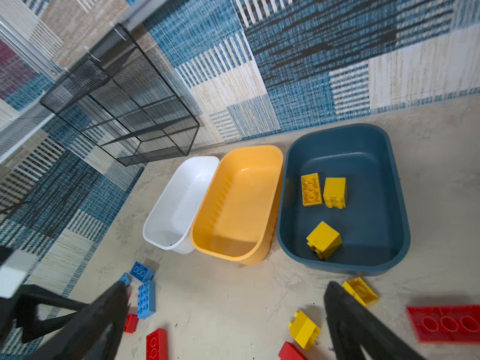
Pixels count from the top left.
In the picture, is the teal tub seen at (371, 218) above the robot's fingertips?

Yes.

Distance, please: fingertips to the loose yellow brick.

27.0 cm.

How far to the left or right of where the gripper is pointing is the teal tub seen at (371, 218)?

Right by 23.6 cm.

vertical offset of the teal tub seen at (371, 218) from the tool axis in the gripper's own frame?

Down by 11.3 cm.

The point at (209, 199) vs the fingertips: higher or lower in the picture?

Higher.

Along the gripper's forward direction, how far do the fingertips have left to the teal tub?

19.8 cm.

